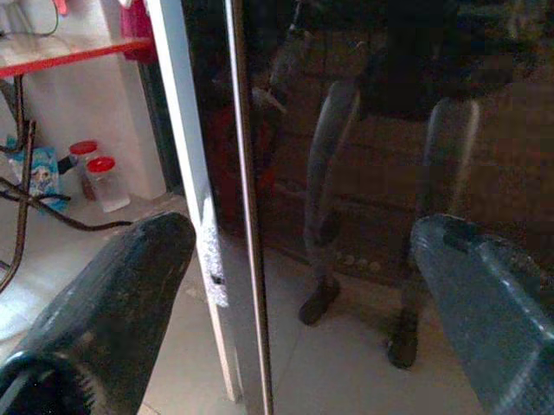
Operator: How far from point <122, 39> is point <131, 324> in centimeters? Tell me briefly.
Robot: 107.0 cm or so.
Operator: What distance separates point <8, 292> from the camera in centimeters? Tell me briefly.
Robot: Depth: 101.1 cm.
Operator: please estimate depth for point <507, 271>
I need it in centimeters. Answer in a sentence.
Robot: It's 6.7 cm away.
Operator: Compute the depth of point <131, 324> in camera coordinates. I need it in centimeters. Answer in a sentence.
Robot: The depth is 6.5 cm.
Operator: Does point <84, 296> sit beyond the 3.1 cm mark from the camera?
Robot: yes
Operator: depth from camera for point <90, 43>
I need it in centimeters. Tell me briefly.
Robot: Close to 88.0 cm.
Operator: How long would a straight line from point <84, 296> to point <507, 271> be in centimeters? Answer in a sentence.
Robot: I'd say 7.8 cm.
